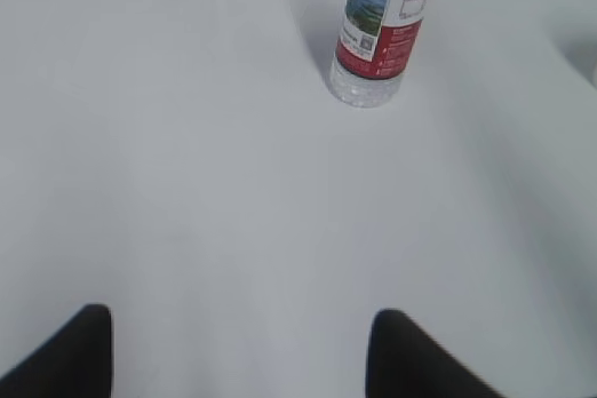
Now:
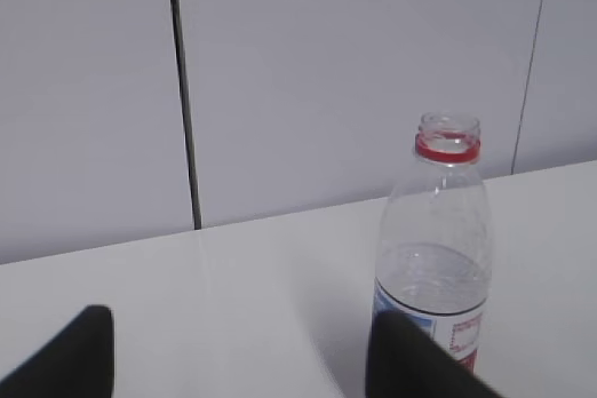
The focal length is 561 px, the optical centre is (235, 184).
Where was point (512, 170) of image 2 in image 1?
out of view
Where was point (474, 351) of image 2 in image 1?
[418, 22]
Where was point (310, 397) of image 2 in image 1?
[291, 65]
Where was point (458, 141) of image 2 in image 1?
out of view
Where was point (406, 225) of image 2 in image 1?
out of view
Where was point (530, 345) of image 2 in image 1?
[470, 48]
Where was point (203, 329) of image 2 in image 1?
[211, 14]
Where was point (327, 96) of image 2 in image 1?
out of view
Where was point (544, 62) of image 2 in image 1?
out of view
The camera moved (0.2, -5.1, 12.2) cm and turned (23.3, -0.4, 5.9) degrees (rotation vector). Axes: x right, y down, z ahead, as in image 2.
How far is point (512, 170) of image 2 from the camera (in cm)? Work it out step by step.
Same point in image 1: out of view, so can't triangulate
Depth by eye ≈ 70.2 cm
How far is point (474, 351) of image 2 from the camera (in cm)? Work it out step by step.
Same point in image 1: (418, 22)
Lens distortion: small
Without the rotation = (418, 22) rotated by (-23.3, 0.4, -5.9) degrees = (410, 237)
Disparity in y = 237 − 351 = -114 px
Pixels from centre = 237 − 184 = 53 px
Depth = (focal length × move down − pixels from centre × move ahead) ÷ disparity = (561 × (-5.1) − 53 × 12.2) ÷ (-114) = (-2861.1 − 646.6) ÷ (-114) = -3507.7 ÷ (-114) = 30.8 cm
